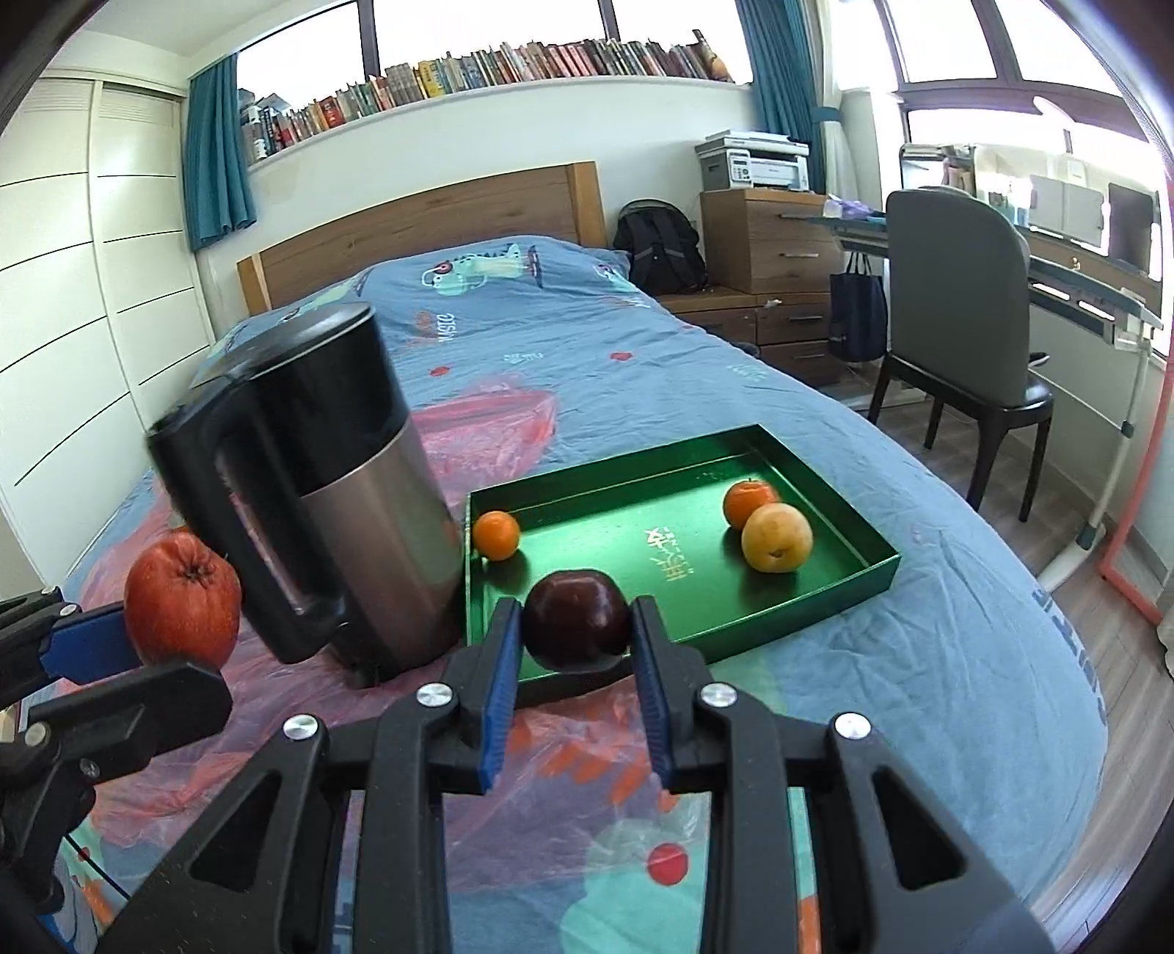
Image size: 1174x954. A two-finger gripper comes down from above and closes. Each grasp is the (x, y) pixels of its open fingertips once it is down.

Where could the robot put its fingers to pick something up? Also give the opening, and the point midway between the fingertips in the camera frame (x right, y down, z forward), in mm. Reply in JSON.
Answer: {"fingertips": [[723, 551], [820, 542]], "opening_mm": 77, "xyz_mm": [146, 40, 308]}

